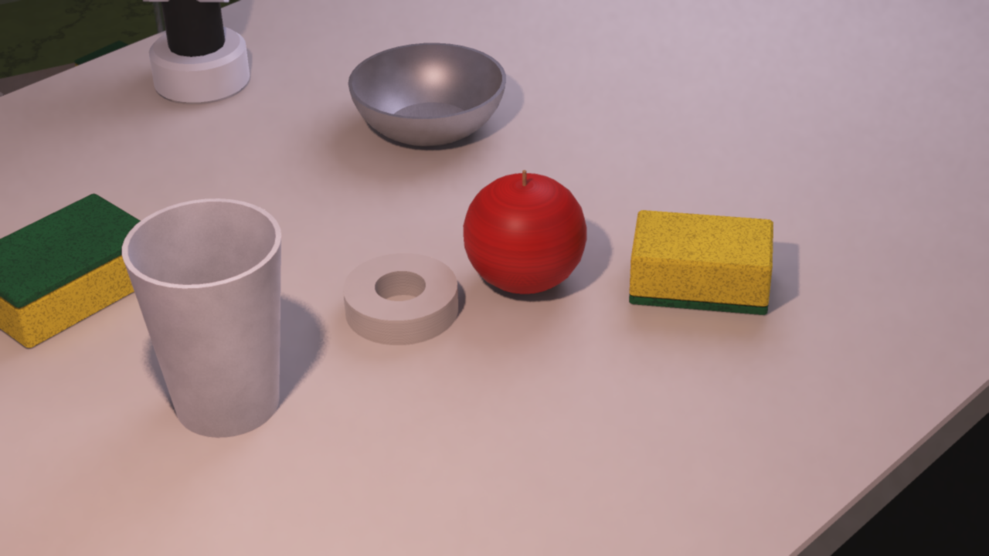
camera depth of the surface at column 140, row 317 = 95.7 cm
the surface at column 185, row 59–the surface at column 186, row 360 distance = 40.5 cm
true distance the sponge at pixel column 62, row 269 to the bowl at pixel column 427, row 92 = 34.3 cm
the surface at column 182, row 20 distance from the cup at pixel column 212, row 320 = 41.7 cm
